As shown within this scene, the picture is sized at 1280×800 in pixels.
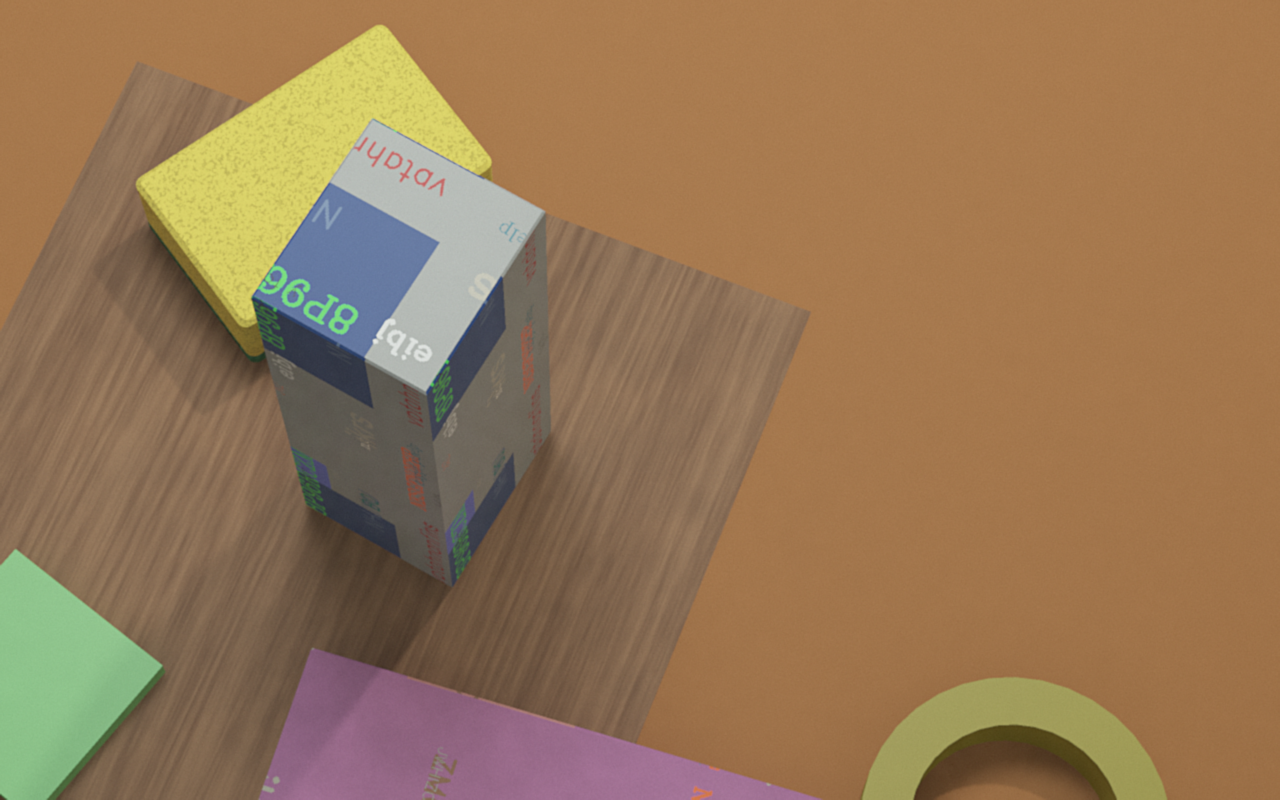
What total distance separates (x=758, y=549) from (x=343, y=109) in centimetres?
22.9

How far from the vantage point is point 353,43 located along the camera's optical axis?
3.828 feet

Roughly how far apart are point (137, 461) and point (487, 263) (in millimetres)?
248

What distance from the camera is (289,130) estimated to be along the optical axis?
1154mm

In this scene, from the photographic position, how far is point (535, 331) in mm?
1040

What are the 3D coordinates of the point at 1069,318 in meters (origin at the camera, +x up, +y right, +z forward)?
(0.031, 0.165, 1.176)

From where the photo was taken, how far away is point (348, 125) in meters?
1.16

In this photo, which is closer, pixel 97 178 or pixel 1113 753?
pixel 1113 753

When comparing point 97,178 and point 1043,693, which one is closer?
point 1043,693

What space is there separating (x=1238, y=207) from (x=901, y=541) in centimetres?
19.4

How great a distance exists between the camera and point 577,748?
1.10m

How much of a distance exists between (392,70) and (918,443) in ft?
0.80

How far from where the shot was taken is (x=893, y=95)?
1.21m

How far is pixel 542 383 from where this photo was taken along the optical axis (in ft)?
3.59

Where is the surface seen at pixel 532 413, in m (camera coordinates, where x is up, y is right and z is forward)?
(-0.005, -0.039, 1.106)

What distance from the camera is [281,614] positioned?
3.705ft

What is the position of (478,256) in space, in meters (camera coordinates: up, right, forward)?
(0.045, -0.051, 0.956)

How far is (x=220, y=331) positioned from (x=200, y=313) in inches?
0.43

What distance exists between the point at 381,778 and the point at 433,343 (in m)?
0.21

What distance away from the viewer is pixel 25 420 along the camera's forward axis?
1154 mm
